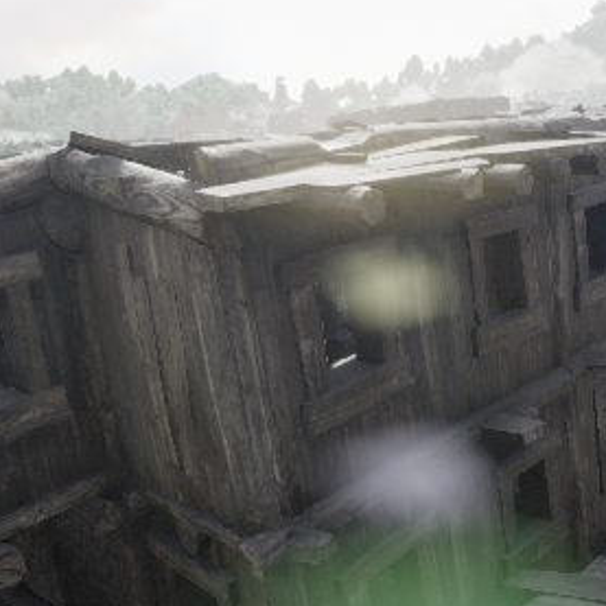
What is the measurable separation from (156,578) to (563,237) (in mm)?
6001

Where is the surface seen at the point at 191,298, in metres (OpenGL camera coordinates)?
(-0.81, 0.01, -5.55)

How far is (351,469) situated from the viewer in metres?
6.09

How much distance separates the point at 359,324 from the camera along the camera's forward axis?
21.2ft

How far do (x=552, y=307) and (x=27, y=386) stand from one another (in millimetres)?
5695

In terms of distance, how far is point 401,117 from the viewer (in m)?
39.8

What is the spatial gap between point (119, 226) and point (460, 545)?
4.61 meters

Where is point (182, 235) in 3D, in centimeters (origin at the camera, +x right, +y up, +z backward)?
(-85, 48, -543)

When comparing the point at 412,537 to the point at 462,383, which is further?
the point at 462,383

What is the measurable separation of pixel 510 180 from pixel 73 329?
14.0ft

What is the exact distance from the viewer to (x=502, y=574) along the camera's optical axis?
25.0 feet

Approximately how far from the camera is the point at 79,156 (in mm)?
6652

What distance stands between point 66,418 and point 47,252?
5.03 feet

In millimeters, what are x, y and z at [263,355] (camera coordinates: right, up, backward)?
(-272, -420, -5483)

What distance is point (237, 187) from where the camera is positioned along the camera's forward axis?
192 inches

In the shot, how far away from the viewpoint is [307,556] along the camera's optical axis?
5.34 metres

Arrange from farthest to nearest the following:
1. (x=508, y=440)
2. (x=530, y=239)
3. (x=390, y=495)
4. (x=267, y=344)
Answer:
(x=530, y=239)
(x=508, y=440)
(x=390, y=495)
(x=267, y=344)

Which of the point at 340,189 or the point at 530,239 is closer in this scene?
the point at 340,189

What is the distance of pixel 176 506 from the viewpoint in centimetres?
632

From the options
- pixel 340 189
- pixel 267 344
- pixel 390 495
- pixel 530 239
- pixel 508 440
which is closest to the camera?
pixel 340 189

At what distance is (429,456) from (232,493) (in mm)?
1965

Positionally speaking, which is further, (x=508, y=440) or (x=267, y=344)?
(x=508, y=440)

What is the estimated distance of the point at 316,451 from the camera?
5833 mm
